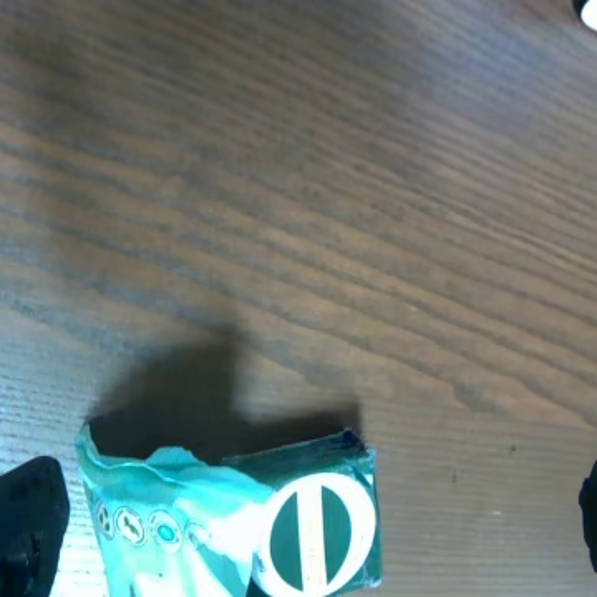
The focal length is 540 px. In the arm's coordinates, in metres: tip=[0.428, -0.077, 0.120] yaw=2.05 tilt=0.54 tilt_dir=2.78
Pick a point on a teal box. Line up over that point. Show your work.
Teal box: at (320, 544)
Spot straight below the gripper: (183, 351)
Offset right in the image ≈ 0.047 m
Offset up in the image ≈ -0.076 m
Image right, in the arm's axes = (cos(yaw), sin(yaw)) = (cos(2.05), sin(2.05)) = (-0.461, 0.887)
Image up, in the arm's axes = (-sin(yaw), cos(yaw)) = (-0.887, -0.461)
Move = offset right × image right + offset up × image up = 0.047 × (-0.461, 0.887) + (-0.076) × (-0.887, -0.461) = (0.046, 0.077) m
Target = tip + move = (0.428, -0.077) + (0.046, 0.077) = (0.474, 0.000) m
Length of the move = √(0.046² + 0.077²) = 0.090 m
Lined up before moving (within 0.02 m)? 0.090 ≥ 0.02, so no
